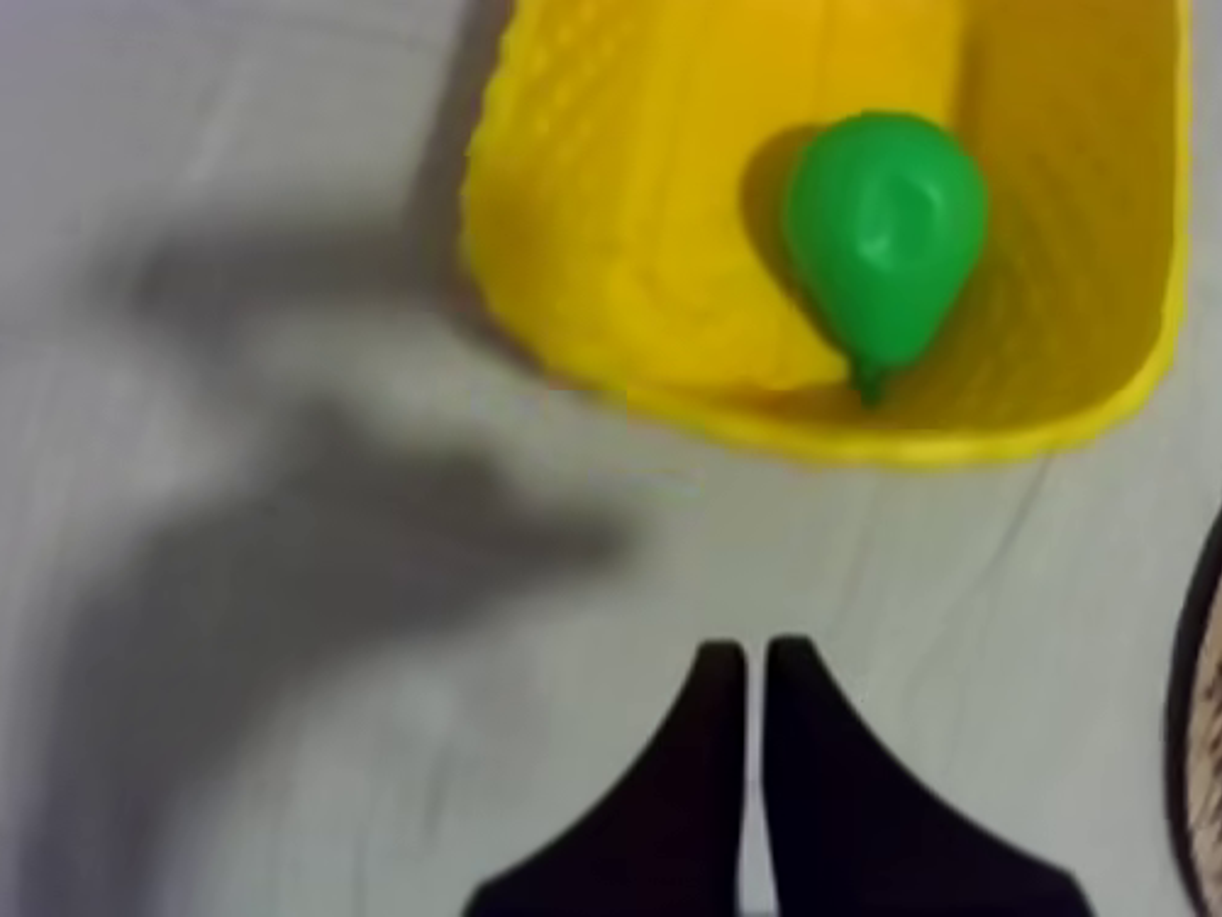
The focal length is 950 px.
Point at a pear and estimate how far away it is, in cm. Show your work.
Location: (884, 228)
Edges: (822, 130), (944, 321)
Size in pixels = √((944 − 822)² + (321 − 130)²) = 227 px
Real size ≈ 7.8 cm
Depth = focal length × real size ÷ size in pixels = 950 × 7.8 ÷ 227 = 32.6 cm
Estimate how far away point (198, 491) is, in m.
0.308
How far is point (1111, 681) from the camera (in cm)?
35.0
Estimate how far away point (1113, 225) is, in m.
0.266
